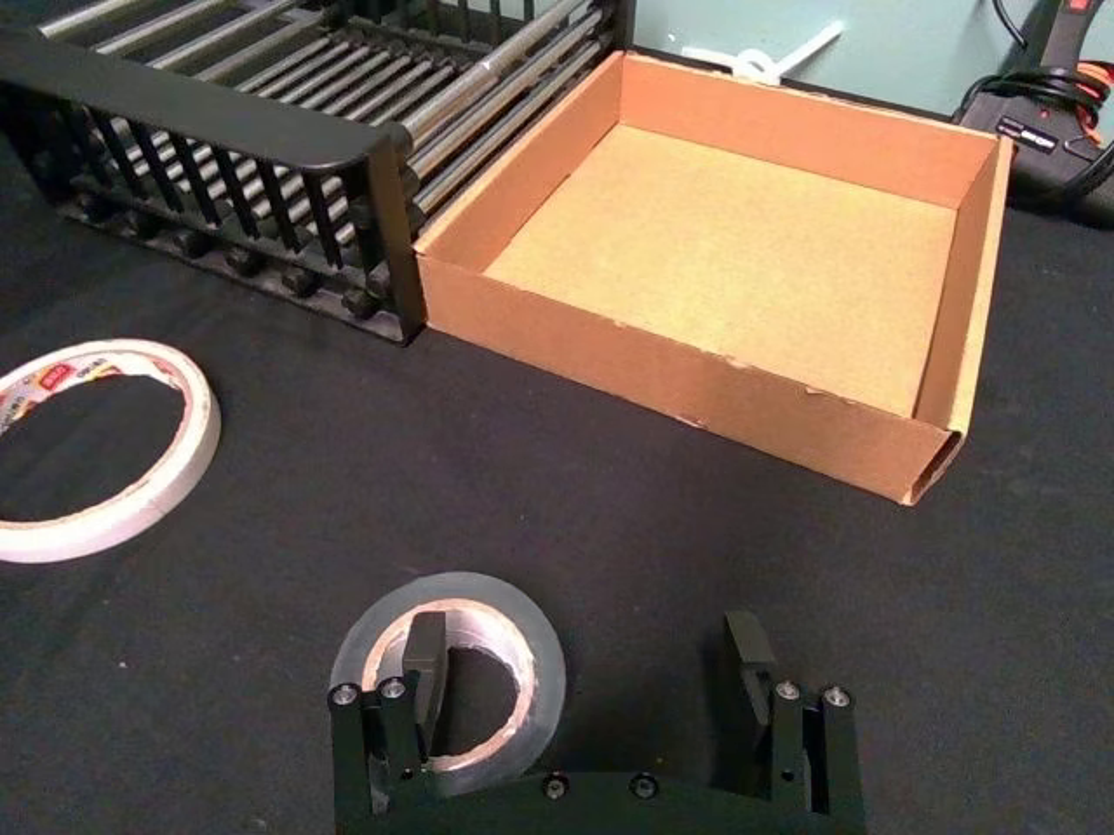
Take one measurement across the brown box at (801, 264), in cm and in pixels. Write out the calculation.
Real size ~ 20.2 cm
Opposite edges: (504, 154), (982, 332)
Size in the image = sqrt((982 - 504)**2 + (332 - 154)**2) = 510 px
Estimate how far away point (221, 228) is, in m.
0.300
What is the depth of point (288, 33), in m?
0.419
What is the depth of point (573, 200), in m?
0.348
